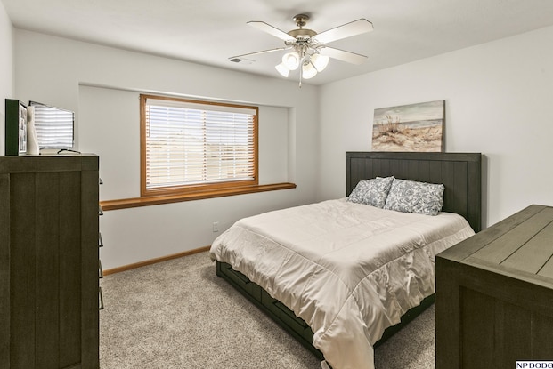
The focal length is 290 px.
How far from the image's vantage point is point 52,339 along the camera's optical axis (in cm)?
116

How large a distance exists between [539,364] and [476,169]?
274 cm

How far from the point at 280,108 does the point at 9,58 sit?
11.0ft

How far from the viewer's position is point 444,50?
10.8ft

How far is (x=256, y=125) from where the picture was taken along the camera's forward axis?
4.59 meters

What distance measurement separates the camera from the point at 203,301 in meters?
2.65

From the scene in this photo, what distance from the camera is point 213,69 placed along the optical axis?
3.81 m

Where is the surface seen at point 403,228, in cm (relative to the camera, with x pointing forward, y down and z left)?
(259, 39, -112)

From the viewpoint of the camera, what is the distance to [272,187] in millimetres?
4621

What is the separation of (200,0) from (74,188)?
5.56 ft

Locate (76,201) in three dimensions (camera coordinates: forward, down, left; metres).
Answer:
(1.17, 0.07, 0.80)

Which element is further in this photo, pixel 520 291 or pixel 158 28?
pixel 158 28

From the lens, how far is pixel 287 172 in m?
5.03

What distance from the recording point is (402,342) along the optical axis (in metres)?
2.08

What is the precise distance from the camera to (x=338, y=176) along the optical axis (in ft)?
15.6

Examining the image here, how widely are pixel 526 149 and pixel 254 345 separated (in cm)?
309

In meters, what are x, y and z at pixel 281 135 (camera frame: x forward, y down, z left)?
(4.89, -0.82, -0.09)

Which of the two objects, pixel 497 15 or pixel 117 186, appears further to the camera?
pixel 117 186

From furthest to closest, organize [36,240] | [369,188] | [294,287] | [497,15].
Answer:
[369,188] > [497,15] > [294,287] > [36,240]

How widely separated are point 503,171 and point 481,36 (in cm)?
137

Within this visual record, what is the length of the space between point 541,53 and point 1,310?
4.20 m

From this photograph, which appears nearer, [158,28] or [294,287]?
[294,287]

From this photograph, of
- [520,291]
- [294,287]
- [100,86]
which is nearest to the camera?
[520,291]
